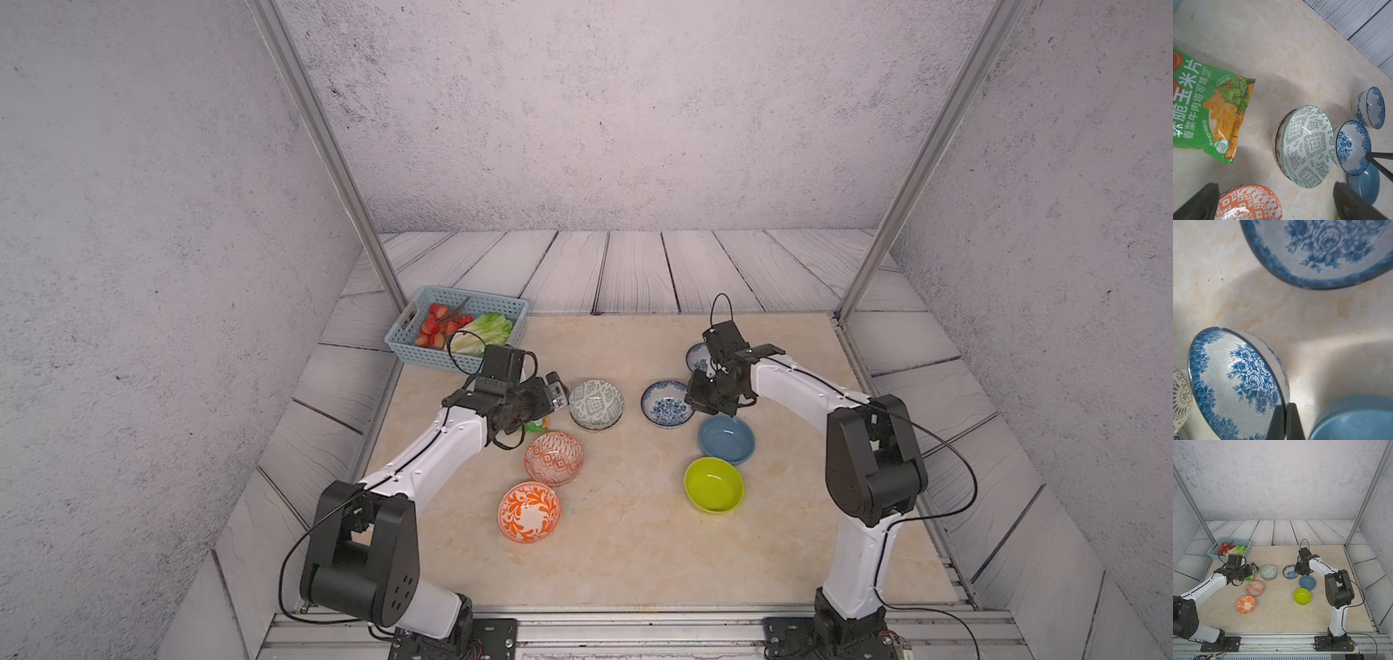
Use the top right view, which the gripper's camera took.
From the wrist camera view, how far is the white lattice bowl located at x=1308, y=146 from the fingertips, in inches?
6.4 in
